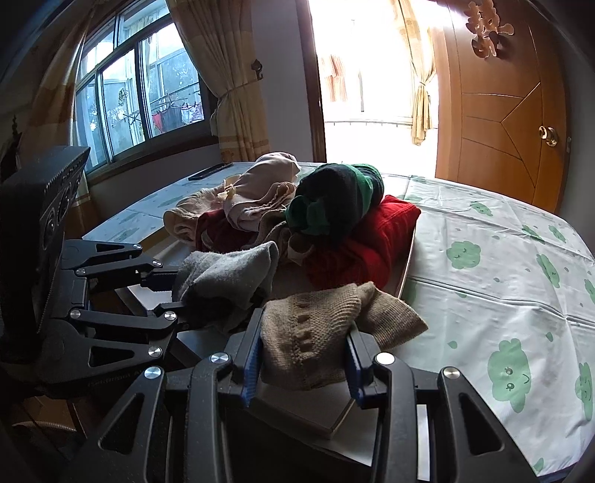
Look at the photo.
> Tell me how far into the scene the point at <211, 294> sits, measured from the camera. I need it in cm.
about 15.8 cm
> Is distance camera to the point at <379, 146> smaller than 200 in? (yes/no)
yes
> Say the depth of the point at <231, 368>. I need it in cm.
about 7.4 cm
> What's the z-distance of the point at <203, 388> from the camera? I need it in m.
about 0.061 m
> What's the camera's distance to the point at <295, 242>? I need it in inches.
about 6.9 in
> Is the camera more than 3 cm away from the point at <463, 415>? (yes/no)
yes
